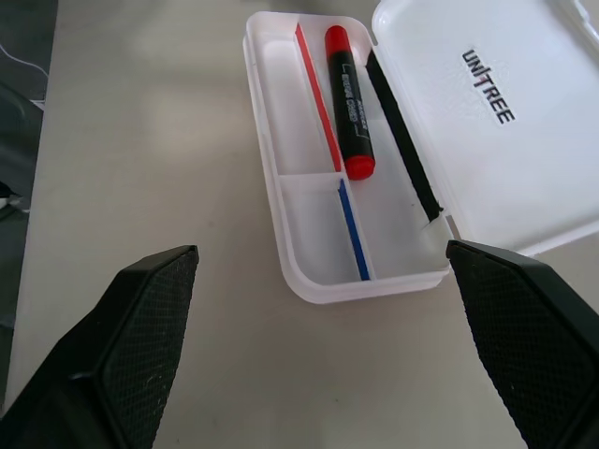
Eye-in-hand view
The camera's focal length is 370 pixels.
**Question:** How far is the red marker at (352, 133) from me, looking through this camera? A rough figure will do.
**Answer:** 20 cm

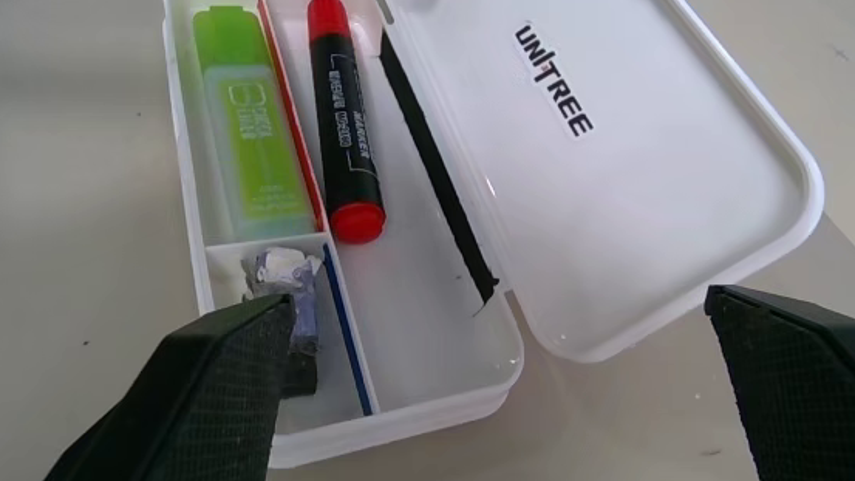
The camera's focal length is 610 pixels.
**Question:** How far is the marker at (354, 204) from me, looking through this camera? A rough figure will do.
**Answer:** 19 cm

